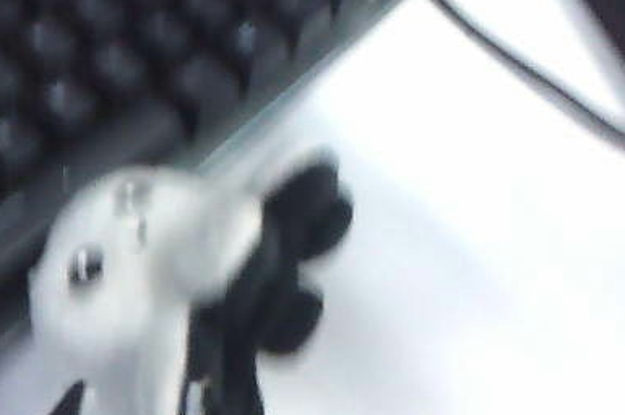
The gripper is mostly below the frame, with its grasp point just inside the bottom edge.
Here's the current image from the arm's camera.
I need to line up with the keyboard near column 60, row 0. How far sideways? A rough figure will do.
0.04 m left, approximately.
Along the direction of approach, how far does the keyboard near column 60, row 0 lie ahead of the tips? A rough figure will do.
About 0.14 m, forward only.
